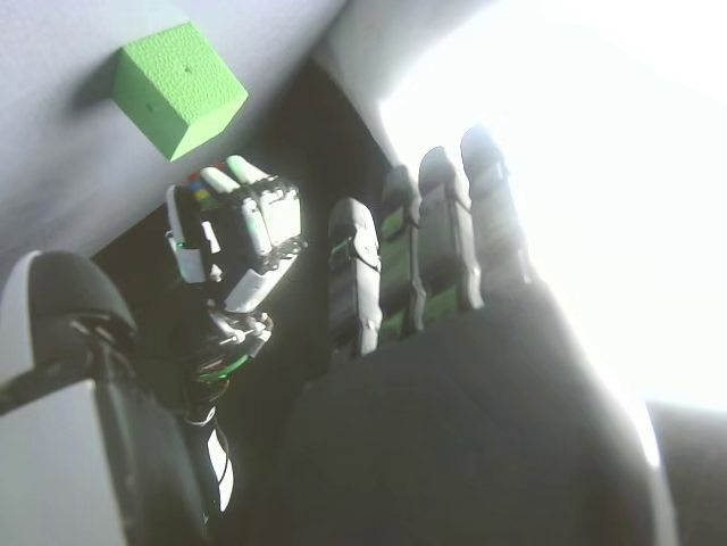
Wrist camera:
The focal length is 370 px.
**Give me the range from the camera to point x=537, y=55. Use centimetres. Reply in plain English.**
44.0 cm.

**How distant is point x=14, y=66 from point x=537, y=55? Use centimetres. Reply in plain English.**
About 47.7 cm, straight-line.

**I need the actual distance from point x=166, y=131 to point x=411, y=127, not the on-screen one. Use centimetres. Reply in plain English.**
Looks like 41.9 cm.

**How far is point x=14, y=66 from where the picture was taken? Use centimetres. Reply in plain English.**
About 17.8 cm from the camera.

